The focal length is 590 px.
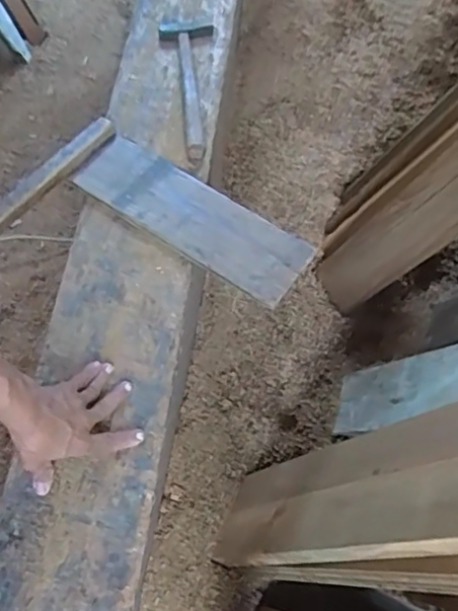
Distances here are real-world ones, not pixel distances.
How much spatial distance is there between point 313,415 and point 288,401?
0.06 m

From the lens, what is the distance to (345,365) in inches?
47.04

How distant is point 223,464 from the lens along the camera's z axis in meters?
1.15

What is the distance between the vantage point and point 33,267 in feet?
5.09

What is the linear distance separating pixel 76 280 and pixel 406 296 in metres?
0.70

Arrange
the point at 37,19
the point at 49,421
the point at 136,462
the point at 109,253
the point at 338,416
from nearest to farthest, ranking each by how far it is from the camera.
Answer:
1. the point at 49,421
2. the point at 136,462
3. the point at 109,253
4. the point at 338,416
5. the point at 37,19

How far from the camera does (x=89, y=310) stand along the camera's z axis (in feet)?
2.60

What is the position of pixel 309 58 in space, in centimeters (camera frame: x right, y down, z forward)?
(17.1, -52.8, 136.6)

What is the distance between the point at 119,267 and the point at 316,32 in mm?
889

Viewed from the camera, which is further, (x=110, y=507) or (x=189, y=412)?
(x=189, y=412)

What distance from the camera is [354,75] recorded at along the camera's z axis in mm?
1279

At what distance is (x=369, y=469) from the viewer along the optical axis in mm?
778

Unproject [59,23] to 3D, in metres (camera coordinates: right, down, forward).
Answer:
(-0.548, -0.895, 1.985)

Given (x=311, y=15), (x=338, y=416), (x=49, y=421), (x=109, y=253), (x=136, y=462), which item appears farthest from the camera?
(x=311, y=15)

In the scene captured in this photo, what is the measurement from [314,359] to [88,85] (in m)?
1.17

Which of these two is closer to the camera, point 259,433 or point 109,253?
point 109,253

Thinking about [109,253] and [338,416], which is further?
[338,416]

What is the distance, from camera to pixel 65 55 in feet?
6.30

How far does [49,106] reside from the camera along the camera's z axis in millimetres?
1810

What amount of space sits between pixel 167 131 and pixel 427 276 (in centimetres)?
62.3

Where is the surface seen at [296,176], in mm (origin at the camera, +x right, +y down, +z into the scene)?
(140, -265, 1293)

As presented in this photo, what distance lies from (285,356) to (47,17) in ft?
4.82

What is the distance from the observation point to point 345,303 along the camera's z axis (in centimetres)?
121.9
